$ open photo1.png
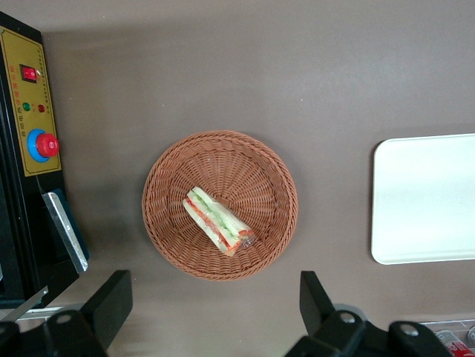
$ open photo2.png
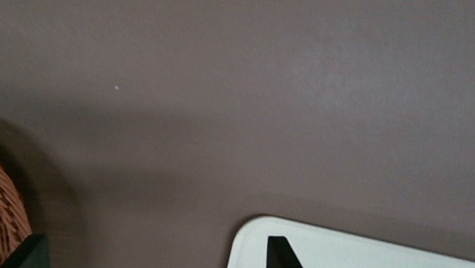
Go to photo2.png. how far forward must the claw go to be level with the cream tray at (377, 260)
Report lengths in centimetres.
16.4

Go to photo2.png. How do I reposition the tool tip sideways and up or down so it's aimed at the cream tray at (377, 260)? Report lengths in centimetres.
right by 18.9 / down by 10.6

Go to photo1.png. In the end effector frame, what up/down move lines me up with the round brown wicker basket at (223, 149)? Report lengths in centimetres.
up by 5.0

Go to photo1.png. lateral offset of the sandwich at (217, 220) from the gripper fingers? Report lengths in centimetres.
left by 2.5

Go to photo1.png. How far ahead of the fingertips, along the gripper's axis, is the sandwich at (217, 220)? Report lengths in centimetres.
33.7

